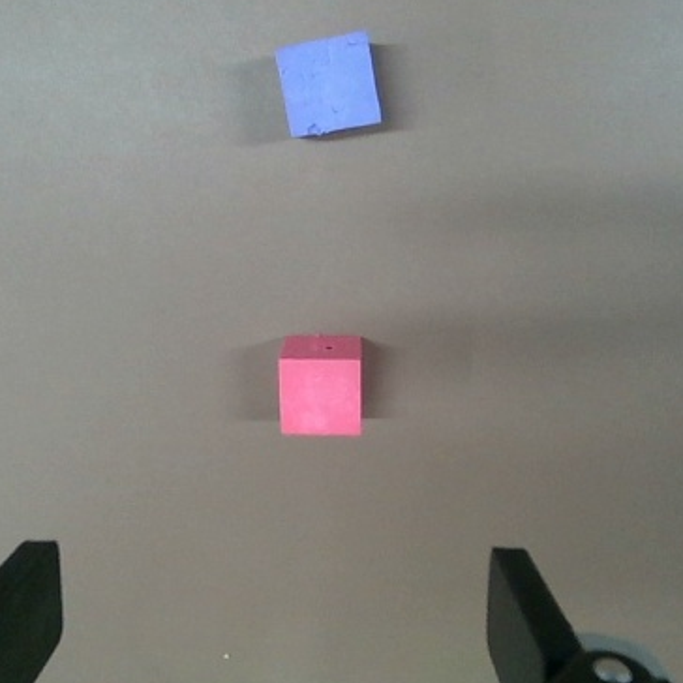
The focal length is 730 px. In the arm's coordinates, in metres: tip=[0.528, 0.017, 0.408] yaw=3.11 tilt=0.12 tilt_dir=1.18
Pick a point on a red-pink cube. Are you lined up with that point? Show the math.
Red-pink cube: at (318, 366)
Where the gripper would land: (330, 285)
Error right in the image ~ -0.008 m
Error up in the image ~ -0.050 m
Image right, in the arm's axes = (cos(yaw), sin(yaw)) = (cos(3.11), sin(3.11)) = (-1.000, 0.032)
Image up, in the arm's axes = (-sin(yaw), cos(yaw)) = (-0.032, -1.000)
Move = error right * image right + error up * image up = -0.008 * (-1.000, 0.032) + (-0.050) * (-0.032, -1.000) = (0.010, 0.050) m
Goal = tip + move = (0.528, 0.017) + (0.010, 0.050) = (0.538, 0.067) m
Distance to move = sqrt(0.010**2 + 0.050**2) = 0.051 m
Lined up (within 0.02 m)? 0.051 >= 0.02, so no
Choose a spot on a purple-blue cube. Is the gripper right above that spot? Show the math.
Purple-blue cube: at (329, 91)
Where the gripper would land: (330, 285)
Error right in the image ~ 0.003 m
Error up in the image ~ 0.141 m
Image right, in the arm's axes = (cos(yaw), sin(yaw)) = (cos(3.11), sin(3.11)) = (-1.000, 0.032)
Image up, in the arm's axes = (-sin(yaw), cos(yaw)) = (-0.032, -1.000)
Move = error right * image right + error up * image up = 0.003 * (-1.000, 0.032) + 0.141 * (-0.032, -1.000) = (-0.008, -0.141) m
Goal = tip + move = (0.528, 0.017) + (-0.008, -0.141) = (0.520, -0.124) m
Distance to move = sqrt((-0.008)**2 + (-0.141)**2) = 0.141 m
Lined up (within 0.02 m)? 0.141 >= 0.02, so no
